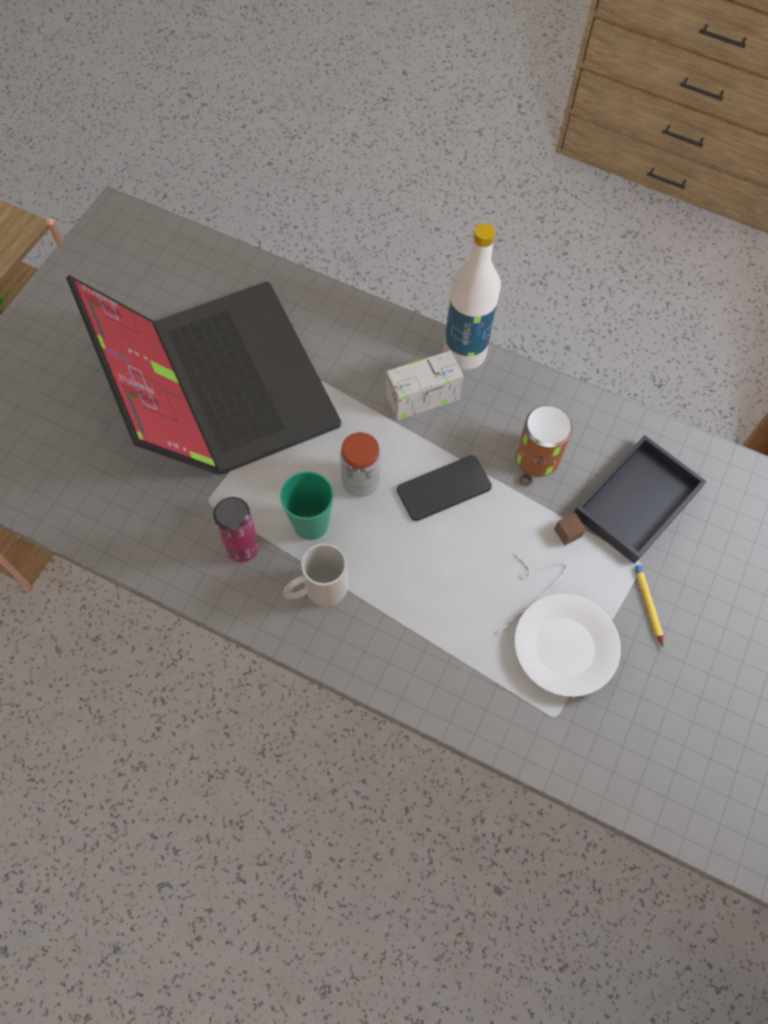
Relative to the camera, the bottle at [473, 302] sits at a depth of 1.4 metres.
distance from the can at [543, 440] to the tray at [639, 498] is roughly 0.2 metres
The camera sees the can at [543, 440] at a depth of 1.4 metres.
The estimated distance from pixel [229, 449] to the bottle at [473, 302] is 0.5 metres.
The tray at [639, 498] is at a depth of 1.5 metres.
